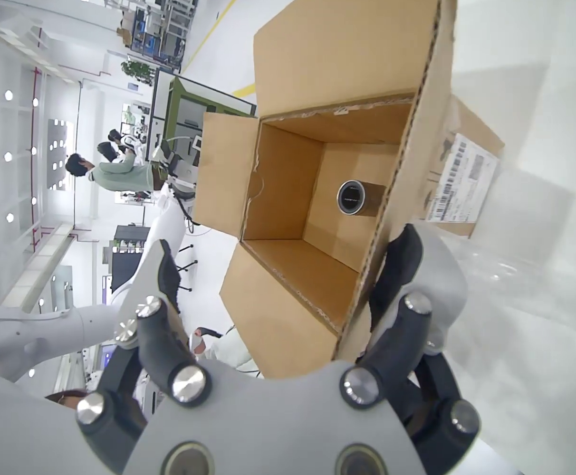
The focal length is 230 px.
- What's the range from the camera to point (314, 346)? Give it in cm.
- 25.5 centimetres.
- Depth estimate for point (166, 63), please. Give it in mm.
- 5109 millimetres.
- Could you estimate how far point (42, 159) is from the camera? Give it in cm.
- 510.6 centimetres.
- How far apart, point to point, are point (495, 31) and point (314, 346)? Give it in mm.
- 437 millimetres.
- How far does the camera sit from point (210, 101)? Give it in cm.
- 166.8 centimetres.
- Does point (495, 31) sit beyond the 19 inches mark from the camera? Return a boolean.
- False
